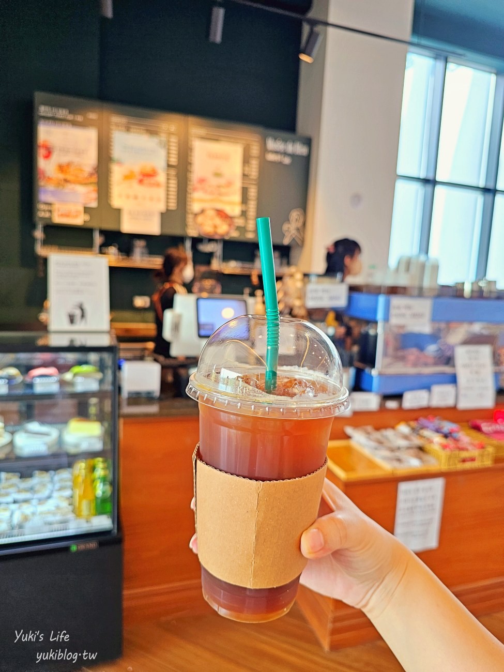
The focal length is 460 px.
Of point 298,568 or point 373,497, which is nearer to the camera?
point 298,568

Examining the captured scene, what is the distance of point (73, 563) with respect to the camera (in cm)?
197

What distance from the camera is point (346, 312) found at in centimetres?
258

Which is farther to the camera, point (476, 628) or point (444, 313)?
point (444, 313)

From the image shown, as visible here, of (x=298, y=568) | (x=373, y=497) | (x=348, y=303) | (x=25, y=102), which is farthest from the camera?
(x=25, y=102)

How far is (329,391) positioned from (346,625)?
5.85 ft

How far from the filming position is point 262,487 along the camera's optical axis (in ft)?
2.69

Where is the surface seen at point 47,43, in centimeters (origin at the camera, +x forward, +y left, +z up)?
(452, 199, 285)

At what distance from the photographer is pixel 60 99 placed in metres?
4.31

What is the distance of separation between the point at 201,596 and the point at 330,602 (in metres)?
0.66

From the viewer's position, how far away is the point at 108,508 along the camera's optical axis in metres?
2.15

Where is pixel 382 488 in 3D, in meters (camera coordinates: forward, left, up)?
(2.12, -0.60, -0.70)

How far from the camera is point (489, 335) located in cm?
262

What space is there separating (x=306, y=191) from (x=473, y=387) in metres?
3.43

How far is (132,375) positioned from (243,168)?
3487 millimetres

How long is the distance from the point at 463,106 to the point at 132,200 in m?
4.82

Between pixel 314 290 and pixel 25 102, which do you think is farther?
pixel 25 102

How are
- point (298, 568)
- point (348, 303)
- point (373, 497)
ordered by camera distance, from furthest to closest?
point (348, 303)
point (373, 497)
point (298, 568)

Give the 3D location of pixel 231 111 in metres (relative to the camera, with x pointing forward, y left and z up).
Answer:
(5.41, 0.24, 2.62)

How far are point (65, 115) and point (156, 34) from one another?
5.02 feet

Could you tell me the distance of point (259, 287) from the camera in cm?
570

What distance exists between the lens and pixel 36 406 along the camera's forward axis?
7.27 feet

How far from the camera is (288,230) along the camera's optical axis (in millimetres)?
5285
